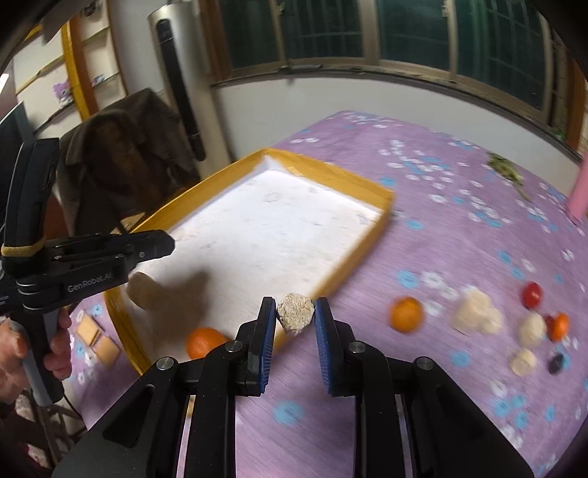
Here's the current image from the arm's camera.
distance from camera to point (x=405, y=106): 0.939 m
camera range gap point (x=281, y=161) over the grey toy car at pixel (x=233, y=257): can't see any grey toy car
